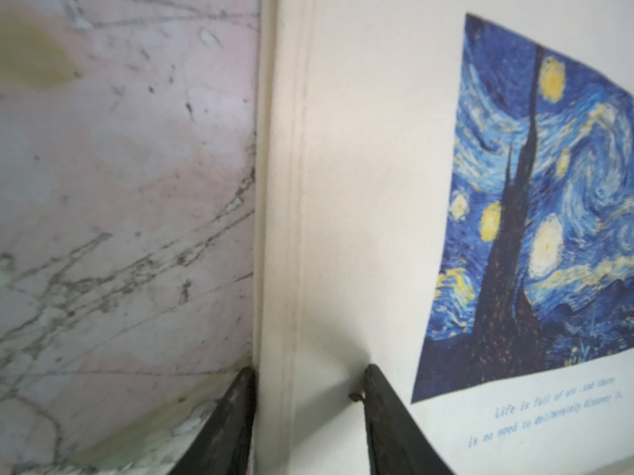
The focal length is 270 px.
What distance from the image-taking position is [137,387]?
84 mm

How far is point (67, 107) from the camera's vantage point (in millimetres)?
64

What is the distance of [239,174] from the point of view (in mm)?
82

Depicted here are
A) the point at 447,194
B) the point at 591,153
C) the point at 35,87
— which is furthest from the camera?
the point at 591,153

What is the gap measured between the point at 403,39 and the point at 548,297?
0.428ft

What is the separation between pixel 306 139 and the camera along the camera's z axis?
0.271 ft

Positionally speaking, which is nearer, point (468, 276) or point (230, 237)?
point (230, 237)

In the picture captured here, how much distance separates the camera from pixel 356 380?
0.348ft

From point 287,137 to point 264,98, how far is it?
0.041 feet

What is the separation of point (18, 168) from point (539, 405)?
8.98 inches

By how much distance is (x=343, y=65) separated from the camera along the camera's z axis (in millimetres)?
78

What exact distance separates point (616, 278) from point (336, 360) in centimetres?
16.8

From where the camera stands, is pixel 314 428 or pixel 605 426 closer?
pixel 314 428

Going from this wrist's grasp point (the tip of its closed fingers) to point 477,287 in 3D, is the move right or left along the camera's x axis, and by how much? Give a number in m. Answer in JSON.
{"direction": "right", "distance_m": 0.069}

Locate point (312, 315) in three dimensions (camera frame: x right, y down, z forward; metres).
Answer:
(-0.002, 0.026, 0.096)

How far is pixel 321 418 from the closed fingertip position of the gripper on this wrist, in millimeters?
20

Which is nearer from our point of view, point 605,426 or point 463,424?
point 463,424

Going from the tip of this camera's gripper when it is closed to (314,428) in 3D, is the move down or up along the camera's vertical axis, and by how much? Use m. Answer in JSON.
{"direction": "down", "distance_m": 0.021}

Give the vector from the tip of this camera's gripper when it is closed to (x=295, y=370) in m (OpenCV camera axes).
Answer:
(-0.006, -0.003, 0.002)

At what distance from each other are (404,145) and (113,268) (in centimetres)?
9.5

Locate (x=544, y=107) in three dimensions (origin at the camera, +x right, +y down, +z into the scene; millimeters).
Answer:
(91, -49, 108)

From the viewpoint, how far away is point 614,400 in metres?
0.169

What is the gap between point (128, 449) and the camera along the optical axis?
3.41 inches

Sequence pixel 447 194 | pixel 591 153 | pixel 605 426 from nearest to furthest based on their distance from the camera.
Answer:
pixel 447 194 < pixel 591 153 < pixel 605 426

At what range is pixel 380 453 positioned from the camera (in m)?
0.081

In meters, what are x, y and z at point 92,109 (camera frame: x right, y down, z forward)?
(-0.057, -0.031, 0.066)

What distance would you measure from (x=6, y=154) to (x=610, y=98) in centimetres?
21.9
